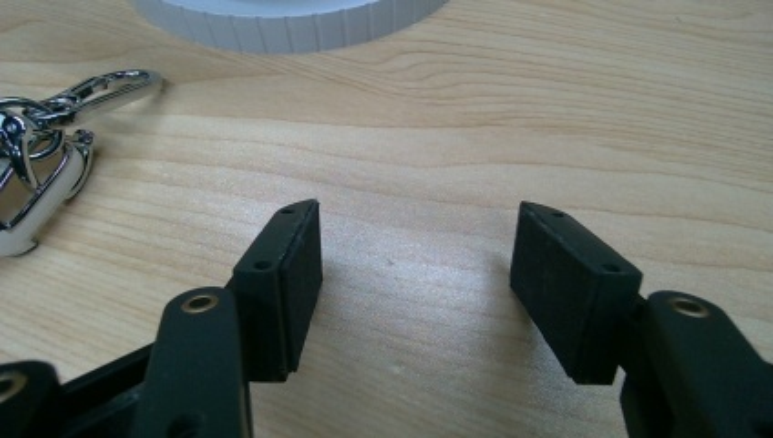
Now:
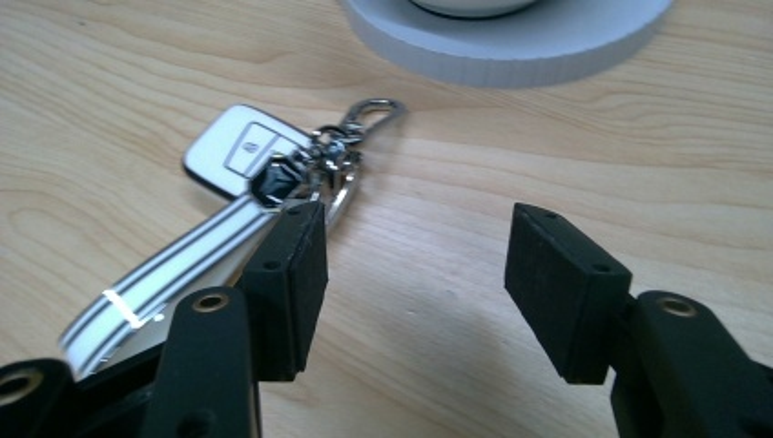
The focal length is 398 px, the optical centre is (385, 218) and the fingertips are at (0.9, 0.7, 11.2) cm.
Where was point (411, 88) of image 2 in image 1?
[181, 58]
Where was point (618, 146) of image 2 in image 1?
[404, 109]
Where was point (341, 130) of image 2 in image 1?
[41, 105]
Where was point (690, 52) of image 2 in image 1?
[487, 9]
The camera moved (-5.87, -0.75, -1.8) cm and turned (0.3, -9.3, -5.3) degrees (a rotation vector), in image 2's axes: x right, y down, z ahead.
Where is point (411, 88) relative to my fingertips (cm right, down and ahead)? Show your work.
Same point in image 1: (181, 58)
Lens distortion: small
Corrected for the turn = (181, 58) rotated by (-0.3, 9.3, 5.3) degrees = (271, 56)
Disparity in x = 271 - 411 = -140 px
Pixels from centre = 271 - 385 = -114 px
Depth = (focal length × move right - pixels from centre × move ahead) / disparity = (398 × (-5.87) - (-114) × (-1.8)) / (-140) = (-2336.26 - 205.2) / (-140) = -2541.46 / (-140) = 18.2 cm
Right of the camera = (x - centre x) × depth / focal length = (411 - 385) × 18.2 / 398 = 1.2 cm
Down from the camera = (y - centre y) × depth / focal length = (88 - 218) × 18.2 / 398 = -5.9 cm
Offset = (right, down, depth) - fingertips = (1.2, -5.9, 18.2) - (0.9, 0.7, 11.2) = (0.3, -6.6, 7.0) cm
Between the fingers? no
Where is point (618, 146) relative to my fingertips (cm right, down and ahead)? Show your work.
Same point in image 1: (404, 109)
Lens distortion: small
Corrected for the turn = (404, 109) rotated by (-0.3, 9.3, 5.3) degrees = (480, 114)
Disparity in x = 480 - 618 = -138 px
Pixels from centre = 480 - 385 = 95 px
Depth = (focal length × move right - pixels from centre × move ahead) / disparity = (398 × (-5.87) - 95 × (-1.8)) / (-138) = (-2336.26 - (-171)) / (-138) = -2165.26 / (-138) = 15.7 cm
Right of the camera = (x - centre x) × depth / focal length = (618 - 385) × 15.7 / 398 = 9.2 cm
Down from the camera = (y - centre y) × depth / focal length = (146 - 218) × 15.7 / 398 = -2.8 cm
Offset = (right, down, depth) - fingertips = (9.2, -2.8, 15.7) - (0.9, 0.7, 11.2) = (8.3, -3.5, 4.5) cm
Between the fingers? no
